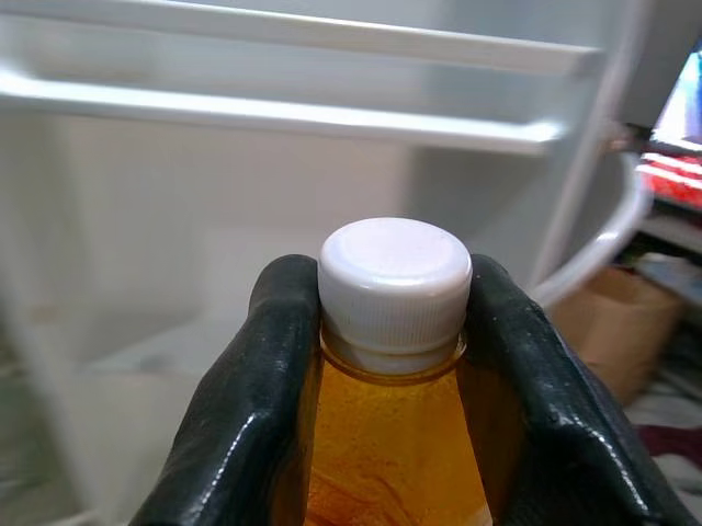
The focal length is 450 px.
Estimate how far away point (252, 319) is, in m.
0.07
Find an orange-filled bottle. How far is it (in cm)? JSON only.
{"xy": [393, 460], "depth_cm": 9.0}
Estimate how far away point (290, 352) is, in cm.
6.4
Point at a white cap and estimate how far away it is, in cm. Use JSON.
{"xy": [393, 273], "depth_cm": 7.4}
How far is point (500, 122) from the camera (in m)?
0.27
